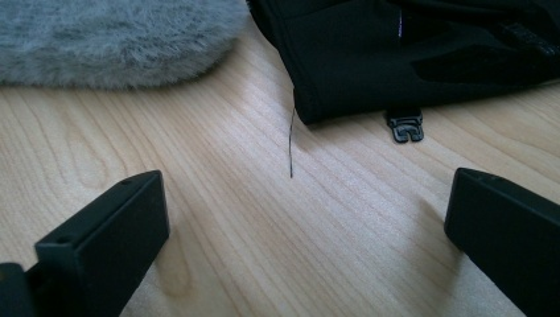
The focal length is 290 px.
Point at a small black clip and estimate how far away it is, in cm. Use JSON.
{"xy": [403, 118], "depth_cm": 11.5}
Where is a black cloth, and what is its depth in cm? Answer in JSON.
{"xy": [378, 56], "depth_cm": 11.9}
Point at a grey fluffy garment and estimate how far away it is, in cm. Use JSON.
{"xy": [110, 44], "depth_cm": 11.3}
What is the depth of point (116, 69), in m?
0.12
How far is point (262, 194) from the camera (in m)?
0.10
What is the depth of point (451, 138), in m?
0.11
